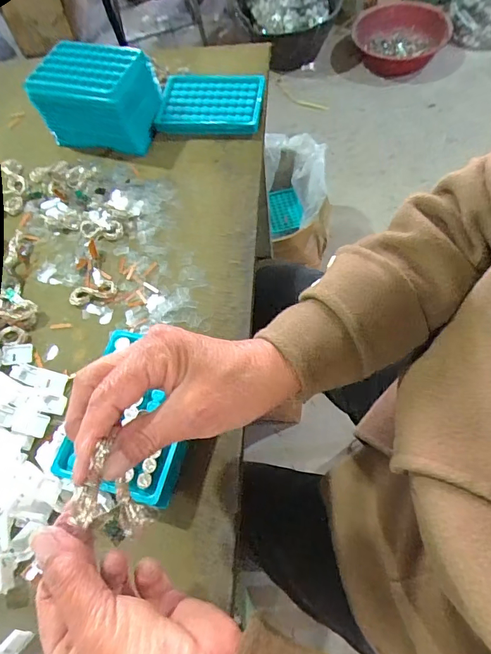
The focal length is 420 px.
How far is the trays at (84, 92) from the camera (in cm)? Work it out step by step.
Edges: (23, 87), (161, 88)
Actual size ≈ 17.1 cm
Apparent size = √((161 − 23)² + (88 − 87)²) = 138 px
Distance = focal length × actual size ÷ apparent size = 420 × 17.1 ÷ 138 = 52.0 cm
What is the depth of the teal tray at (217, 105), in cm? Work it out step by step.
Edges: (160, 105), (262, 106)
Actual size ≈ 13.2 cm
Apparent size = √((262 − 160)² + (106 − 105)²) = 102 px
Distance = focal length × actual size ÷ apparent size = 420 × 13.2 ÷ 102 = 54.4 cm
